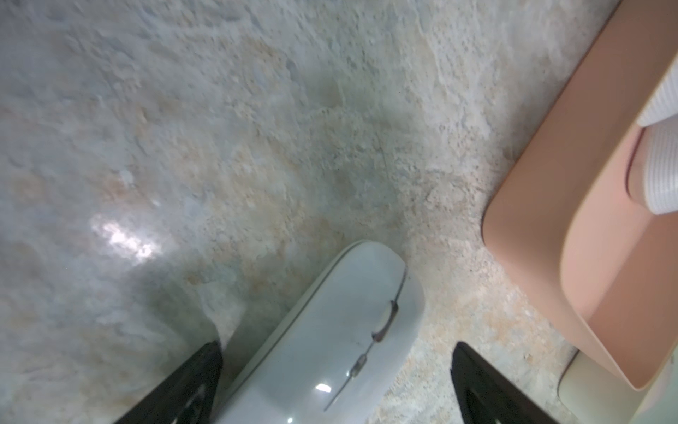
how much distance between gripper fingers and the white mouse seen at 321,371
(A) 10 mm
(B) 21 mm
(A) 10 mm
